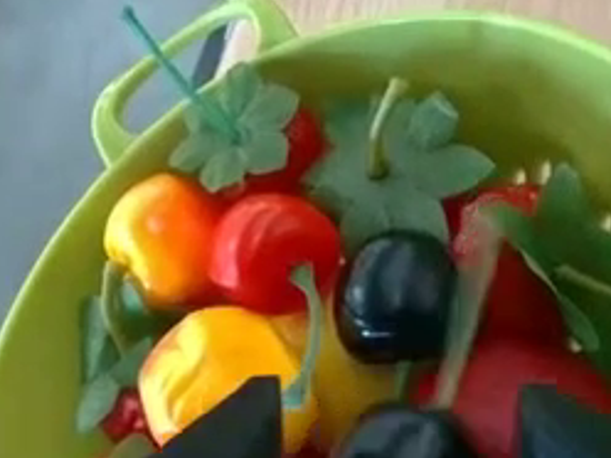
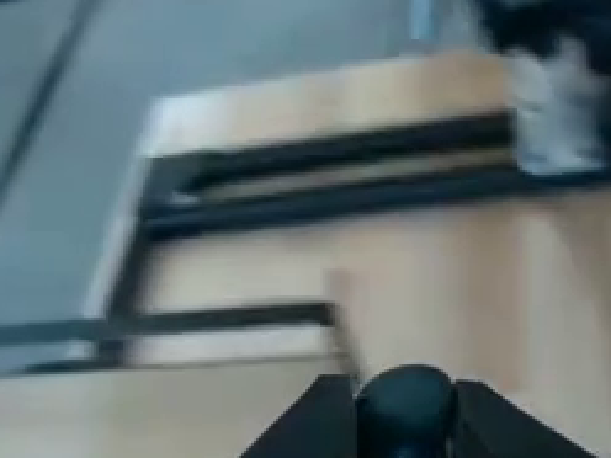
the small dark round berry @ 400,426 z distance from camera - 9.7 centimeters
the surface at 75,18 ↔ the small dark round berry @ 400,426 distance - 292.2 centimeters
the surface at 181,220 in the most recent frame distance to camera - 61.7 centimeters
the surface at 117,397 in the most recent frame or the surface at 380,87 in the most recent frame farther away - The surface at 380,87 in the most recent frame
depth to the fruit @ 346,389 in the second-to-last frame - 14.4 centimeters
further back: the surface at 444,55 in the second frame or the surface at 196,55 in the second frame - The surface at 196,55 in the second frame
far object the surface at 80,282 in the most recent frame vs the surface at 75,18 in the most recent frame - The surface at 75,18 in the most recent frame
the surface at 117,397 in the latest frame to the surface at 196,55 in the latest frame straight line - 217.5 centimeters
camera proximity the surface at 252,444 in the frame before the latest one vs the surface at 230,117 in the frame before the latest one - The surface at 252,444 in the frame before the latest one
